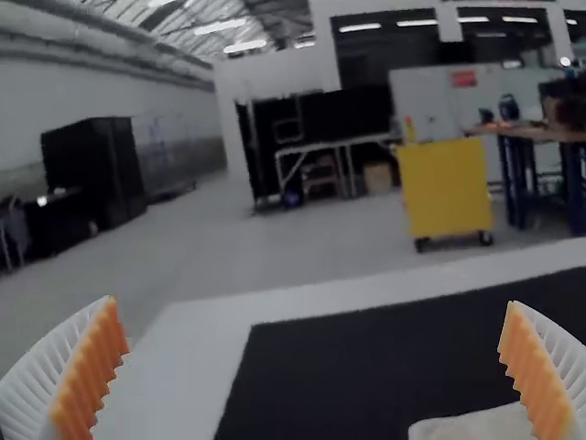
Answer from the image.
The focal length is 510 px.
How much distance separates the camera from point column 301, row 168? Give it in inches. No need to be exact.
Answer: around 353 inches
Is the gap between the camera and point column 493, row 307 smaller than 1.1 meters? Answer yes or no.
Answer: yes
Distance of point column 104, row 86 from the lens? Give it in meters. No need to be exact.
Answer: around 8.46 meters
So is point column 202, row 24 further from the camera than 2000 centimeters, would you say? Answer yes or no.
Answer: no
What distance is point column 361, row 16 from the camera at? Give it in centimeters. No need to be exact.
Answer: around 826 centimeters
